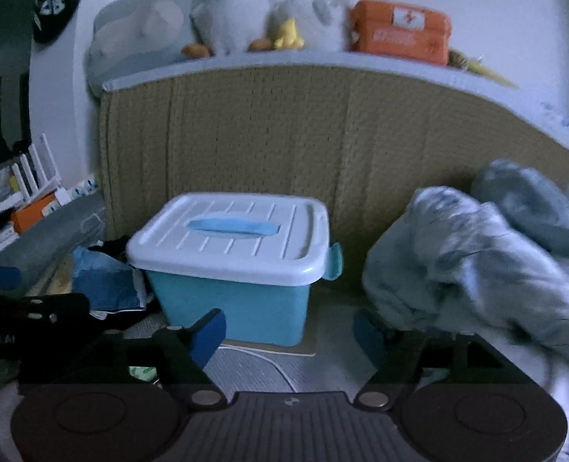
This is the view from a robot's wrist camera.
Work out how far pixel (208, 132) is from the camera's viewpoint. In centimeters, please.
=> approx. 49.6 cm
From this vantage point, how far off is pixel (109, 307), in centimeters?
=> approx. 39.9 cm
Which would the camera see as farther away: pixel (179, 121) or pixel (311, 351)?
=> pixel (179, 121)
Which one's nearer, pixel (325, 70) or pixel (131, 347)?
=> pixel (131, 347)
